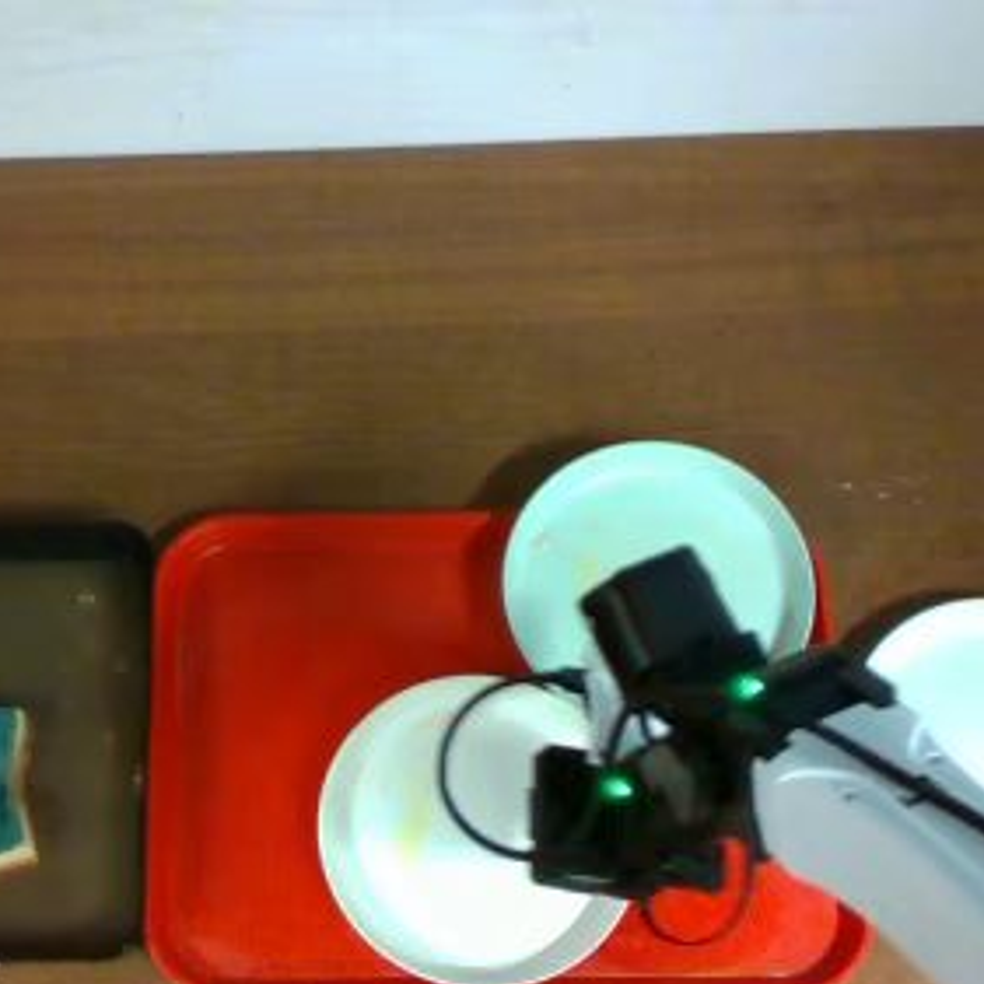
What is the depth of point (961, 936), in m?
0.52
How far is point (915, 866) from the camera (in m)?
0.53
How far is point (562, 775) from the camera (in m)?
0.79
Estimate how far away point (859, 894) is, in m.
0.58
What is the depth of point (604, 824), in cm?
77.1
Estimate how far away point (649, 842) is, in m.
0.75
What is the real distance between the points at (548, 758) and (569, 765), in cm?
1.2
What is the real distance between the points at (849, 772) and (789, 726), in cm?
3.7
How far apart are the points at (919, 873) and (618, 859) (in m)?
0.25
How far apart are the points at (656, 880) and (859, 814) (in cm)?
23.0
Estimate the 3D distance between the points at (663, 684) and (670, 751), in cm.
5.6
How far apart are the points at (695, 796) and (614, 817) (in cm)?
13.3
